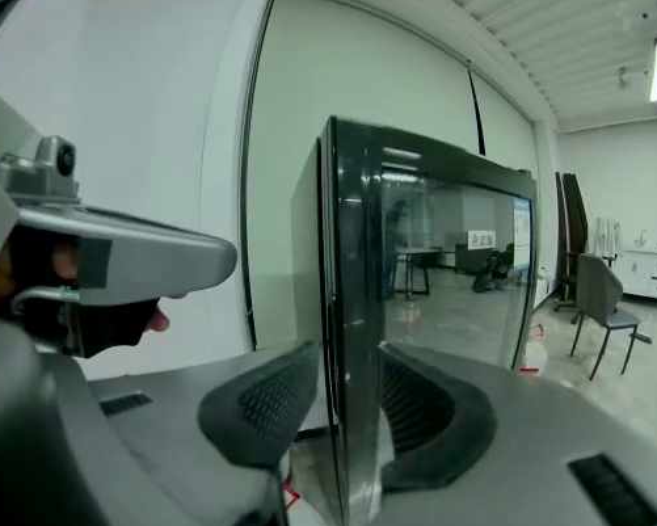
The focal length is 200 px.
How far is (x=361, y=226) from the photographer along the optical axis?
147mm

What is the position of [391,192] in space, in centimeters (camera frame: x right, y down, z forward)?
(5.2, -5.8, 15.2)

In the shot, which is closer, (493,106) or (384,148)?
(384,148)

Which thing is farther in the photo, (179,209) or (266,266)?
(266,266)

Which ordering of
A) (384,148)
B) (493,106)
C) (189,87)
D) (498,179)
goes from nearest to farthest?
(384,148)
(498,179)
(189,87)
(493,106)

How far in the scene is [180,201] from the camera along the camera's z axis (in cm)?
55.7

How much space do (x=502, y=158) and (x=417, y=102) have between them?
1.218m

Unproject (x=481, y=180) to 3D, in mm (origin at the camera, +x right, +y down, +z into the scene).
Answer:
(180, -94, 182)

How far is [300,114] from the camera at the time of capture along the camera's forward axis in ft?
2.543

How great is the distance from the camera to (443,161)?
0.525 feet

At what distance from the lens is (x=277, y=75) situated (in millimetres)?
700

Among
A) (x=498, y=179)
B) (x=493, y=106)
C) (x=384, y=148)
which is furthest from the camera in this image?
(x=493, y=106)

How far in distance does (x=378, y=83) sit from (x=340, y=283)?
4.343 ft

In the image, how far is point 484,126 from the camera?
1.239 meters

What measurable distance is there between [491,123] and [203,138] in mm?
2320

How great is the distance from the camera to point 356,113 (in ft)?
2.834

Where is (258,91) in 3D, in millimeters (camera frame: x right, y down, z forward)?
(-335, -771, 691)

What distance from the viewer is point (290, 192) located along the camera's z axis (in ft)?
2.691

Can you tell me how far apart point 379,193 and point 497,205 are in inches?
7.42

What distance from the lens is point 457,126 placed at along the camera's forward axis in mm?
1140

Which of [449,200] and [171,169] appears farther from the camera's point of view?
[171,169]

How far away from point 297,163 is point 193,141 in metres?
0.430

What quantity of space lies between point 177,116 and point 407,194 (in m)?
0.820
